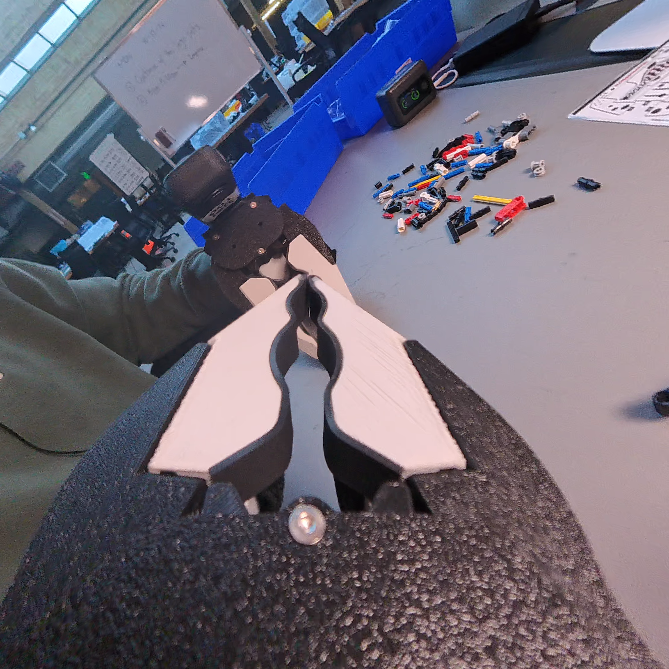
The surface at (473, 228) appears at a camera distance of 28.0 centimeters.
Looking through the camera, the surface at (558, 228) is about 23.2 centimeters away.
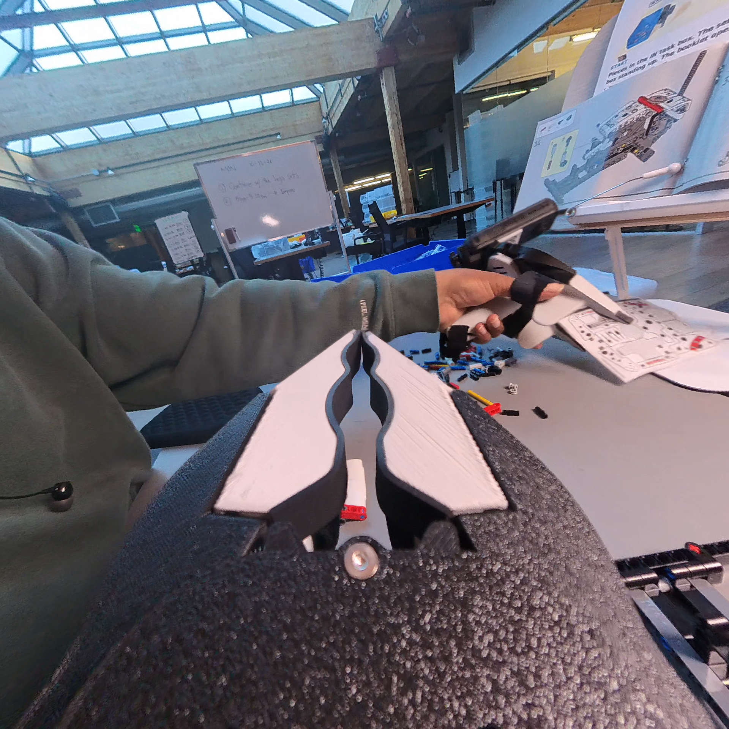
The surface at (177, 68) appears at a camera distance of 412.9 centimeters.
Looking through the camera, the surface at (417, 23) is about 461.5 centimeters away.
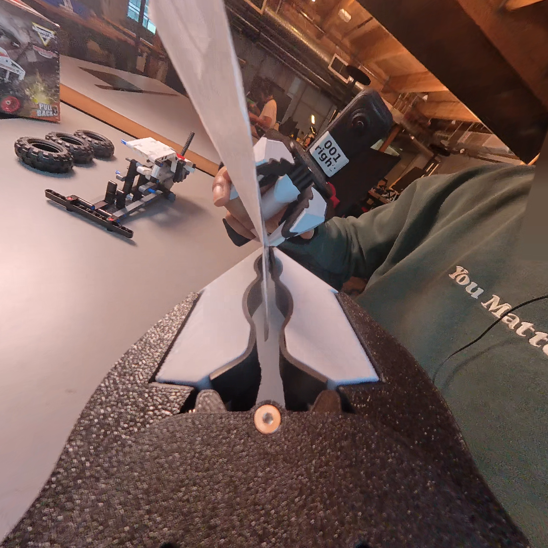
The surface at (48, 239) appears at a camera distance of 23.2 centimeters.
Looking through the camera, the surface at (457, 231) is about 28.4 centimeters away.
